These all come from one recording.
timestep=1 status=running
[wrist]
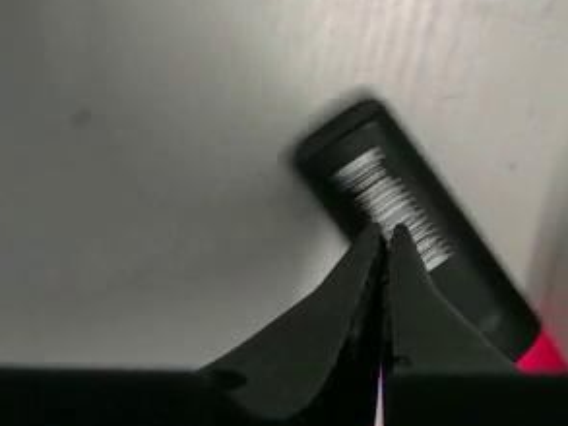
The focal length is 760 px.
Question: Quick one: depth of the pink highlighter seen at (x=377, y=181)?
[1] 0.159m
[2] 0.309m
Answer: [1]

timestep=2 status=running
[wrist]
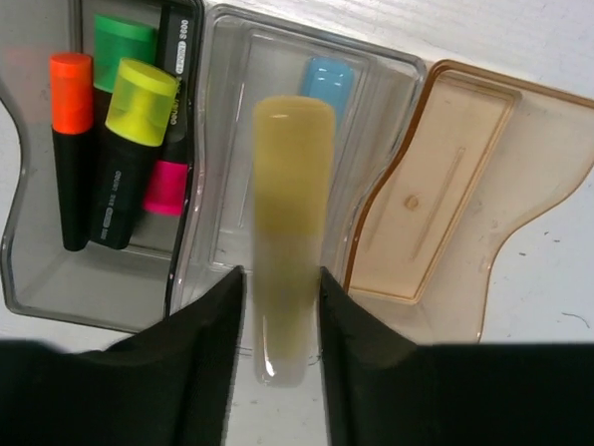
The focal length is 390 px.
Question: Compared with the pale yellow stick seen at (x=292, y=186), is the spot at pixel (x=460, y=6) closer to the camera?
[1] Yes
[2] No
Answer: [2]

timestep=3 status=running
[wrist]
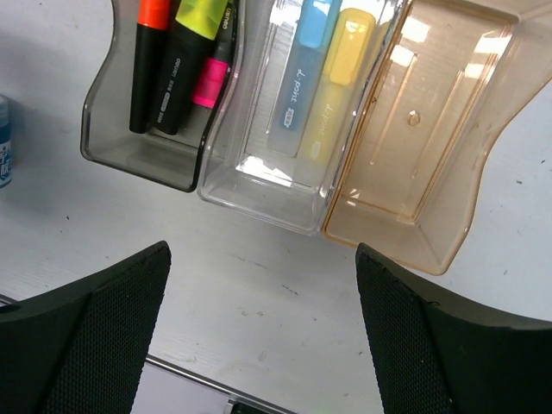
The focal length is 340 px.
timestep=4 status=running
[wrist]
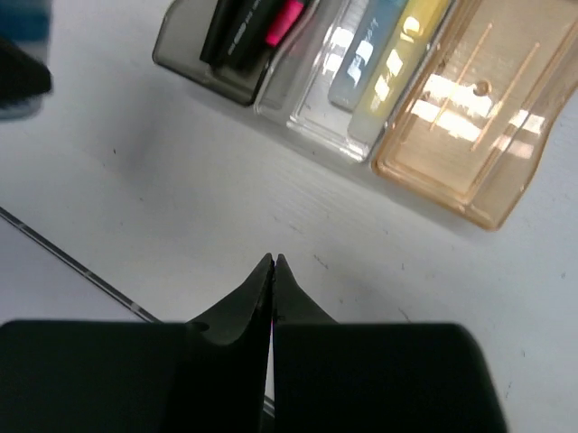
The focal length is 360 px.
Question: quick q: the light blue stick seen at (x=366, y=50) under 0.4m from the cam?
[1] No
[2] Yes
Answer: [2]

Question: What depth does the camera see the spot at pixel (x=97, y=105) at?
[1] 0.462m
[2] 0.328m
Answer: [2]

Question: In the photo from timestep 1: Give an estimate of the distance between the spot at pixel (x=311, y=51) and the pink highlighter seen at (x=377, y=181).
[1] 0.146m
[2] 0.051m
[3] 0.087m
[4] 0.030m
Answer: [4]

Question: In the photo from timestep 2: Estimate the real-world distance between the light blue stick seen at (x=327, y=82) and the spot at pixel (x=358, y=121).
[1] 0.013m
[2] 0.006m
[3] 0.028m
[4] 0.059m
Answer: [3]

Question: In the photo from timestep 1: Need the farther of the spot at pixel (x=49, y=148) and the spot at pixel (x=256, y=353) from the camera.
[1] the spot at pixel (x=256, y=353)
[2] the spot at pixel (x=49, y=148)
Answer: [2]

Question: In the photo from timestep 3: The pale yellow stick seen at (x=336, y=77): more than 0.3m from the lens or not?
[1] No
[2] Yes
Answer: [1]

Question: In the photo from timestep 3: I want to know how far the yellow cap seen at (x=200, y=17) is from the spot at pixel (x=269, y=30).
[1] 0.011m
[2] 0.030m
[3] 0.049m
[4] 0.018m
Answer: [3]

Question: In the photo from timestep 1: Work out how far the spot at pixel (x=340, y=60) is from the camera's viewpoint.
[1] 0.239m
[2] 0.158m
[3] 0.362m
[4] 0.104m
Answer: [2]

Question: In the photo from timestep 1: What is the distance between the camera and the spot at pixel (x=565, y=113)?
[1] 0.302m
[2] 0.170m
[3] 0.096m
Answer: [2]

